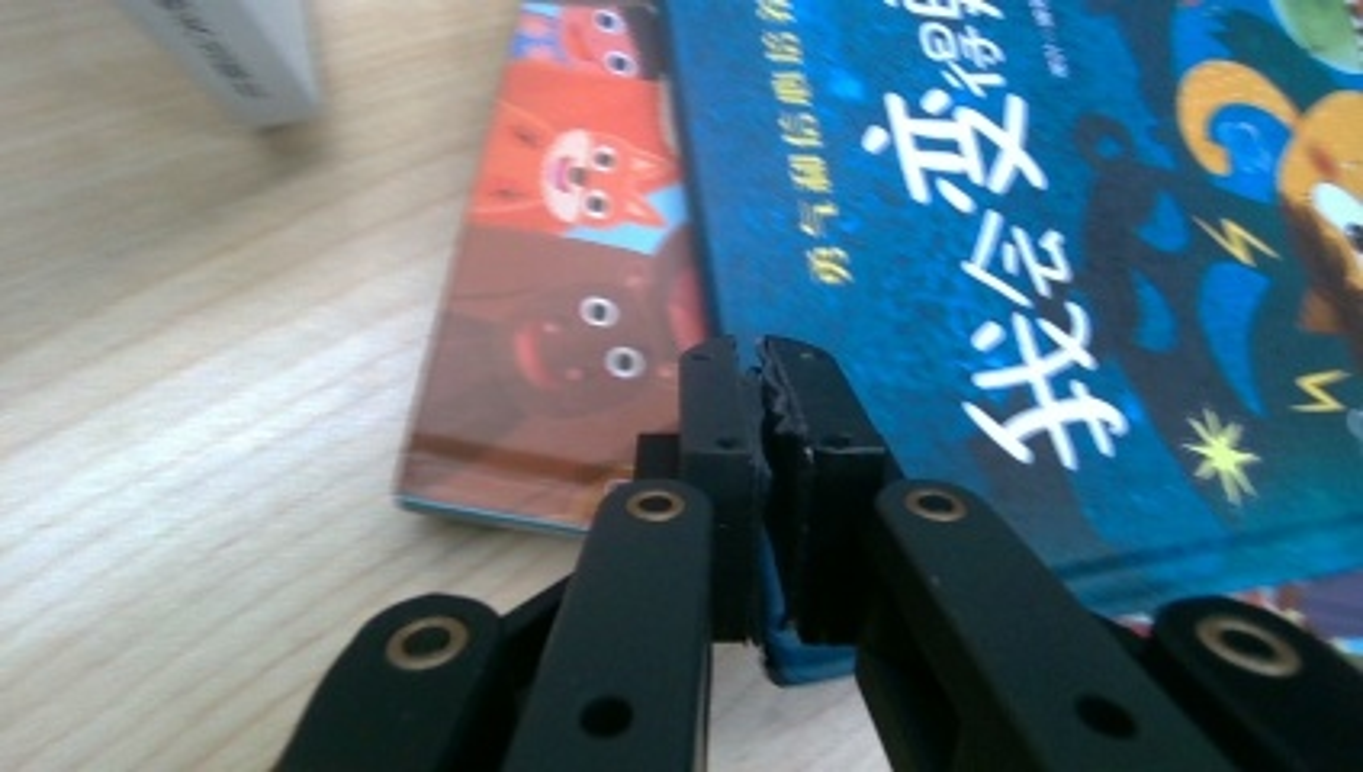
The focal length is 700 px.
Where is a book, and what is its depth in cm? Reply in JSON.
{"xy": [570, 320], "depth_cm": 11.8}
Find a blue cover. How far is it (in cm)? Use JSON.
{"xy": [1023, 191], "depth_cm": 13.8}
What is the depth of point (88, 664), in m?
0.104
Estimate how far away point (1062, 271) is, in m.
0.133
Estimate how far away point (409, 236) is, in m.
0.135
